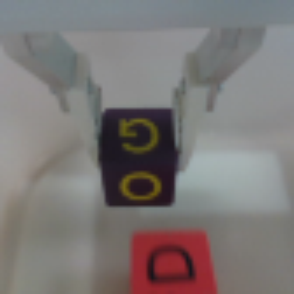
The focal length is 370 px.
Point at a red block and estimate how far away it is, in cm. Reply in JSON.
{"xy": [162, 264], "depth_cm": 15.7}
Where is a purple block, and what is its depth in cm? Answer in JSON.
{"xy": [138, 155], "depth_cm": 17.4}
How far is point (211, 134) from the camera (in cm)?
26.5
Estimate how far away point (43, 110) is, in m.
0.221
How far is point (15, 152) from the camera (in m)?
0.224
